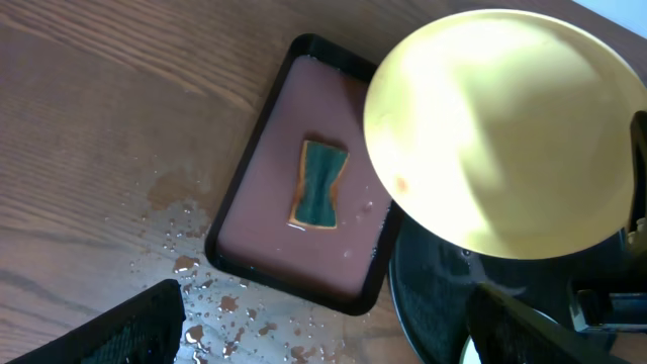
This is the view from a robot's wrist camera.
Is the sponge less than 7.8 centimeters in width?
Yes

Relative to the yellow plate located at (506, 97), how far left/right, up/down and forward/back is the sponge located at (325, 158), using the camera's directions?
11 centimeters left, 3 centimeters down and 15 centimeters forward

